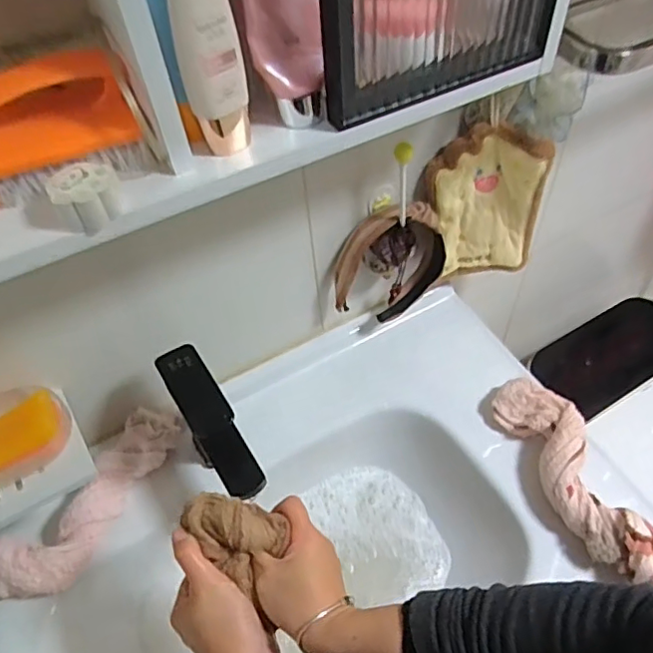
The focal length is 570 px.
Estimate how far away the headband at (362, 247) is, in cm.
71.0
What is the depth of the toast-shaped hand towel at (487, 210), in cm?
71.4
